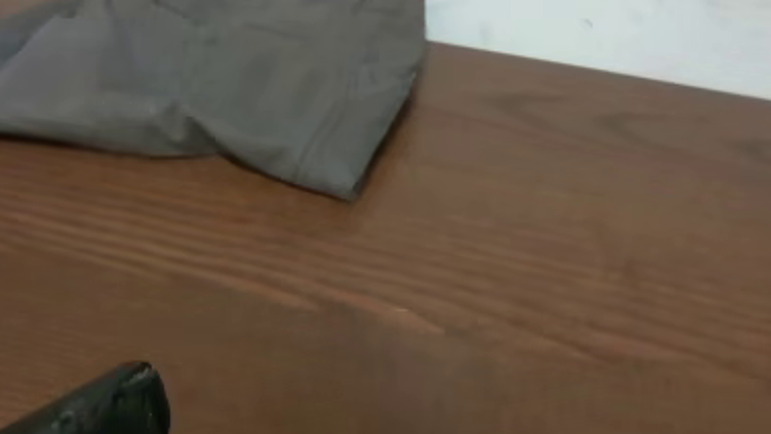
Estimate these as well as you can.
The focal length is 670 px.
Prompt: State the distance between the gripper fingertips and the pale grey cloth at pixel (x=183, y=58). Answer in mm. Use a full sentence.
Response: Right now, the pale grey cloth at pixel (x=183, y=58) is 438 millimetres from the gripper tips.

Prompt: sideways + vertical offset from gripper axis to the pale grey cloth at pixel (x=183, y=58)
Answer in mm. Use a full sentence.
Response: It's 210 millimetres left and 69 millimetres down in the gripper's frame.

